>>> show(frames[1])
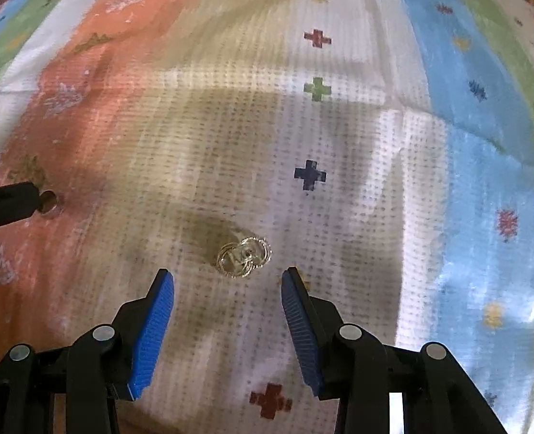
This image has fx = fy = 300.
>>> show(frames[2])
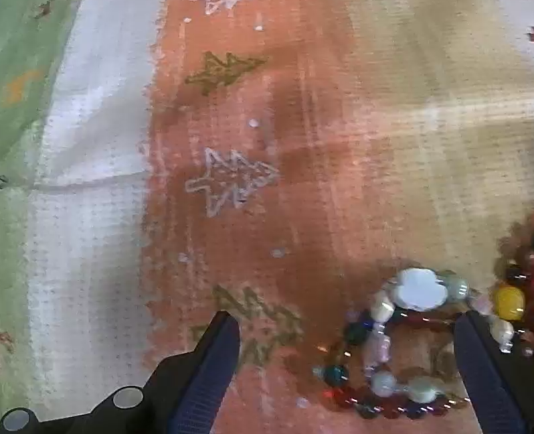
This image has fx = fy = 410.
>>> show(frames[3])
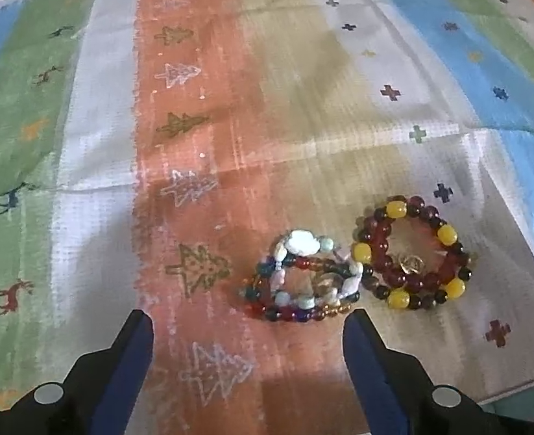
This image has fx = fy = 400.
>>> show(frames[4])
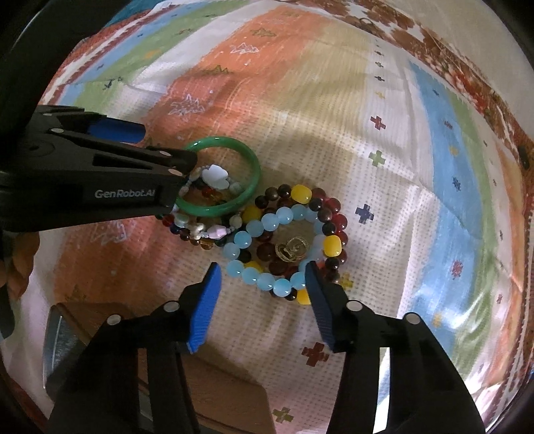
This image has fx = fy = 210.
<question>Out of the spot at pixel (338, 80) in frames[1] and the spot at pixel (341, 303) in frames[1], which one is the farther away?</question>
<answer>spot at pixel (338, 80) in frames[1]</answer>
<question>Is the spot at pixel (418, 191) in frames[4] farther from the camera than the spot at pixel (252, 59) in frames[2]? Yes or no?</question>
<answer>No</answer>
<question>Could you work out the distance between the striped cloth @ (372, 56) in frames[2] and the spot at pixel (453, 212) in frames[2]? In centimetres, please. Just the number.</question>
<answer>9.3</answer>
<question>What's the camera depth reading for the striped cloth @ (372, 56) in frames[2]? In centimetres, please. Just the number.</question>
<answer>20.0</answer>
